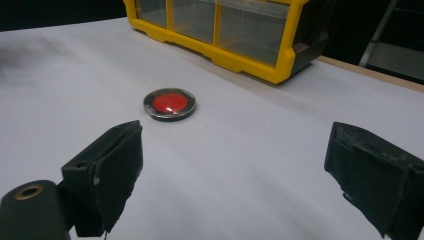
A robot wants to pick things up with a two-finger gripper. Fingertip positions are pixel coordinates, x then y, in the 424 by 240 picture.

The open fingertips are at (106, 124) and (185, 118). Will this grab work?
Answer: No

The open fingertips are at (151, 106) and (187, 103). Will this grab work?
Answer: No

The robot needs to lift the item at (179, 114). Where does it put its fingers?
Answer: [[134, 107], [203, 103]]

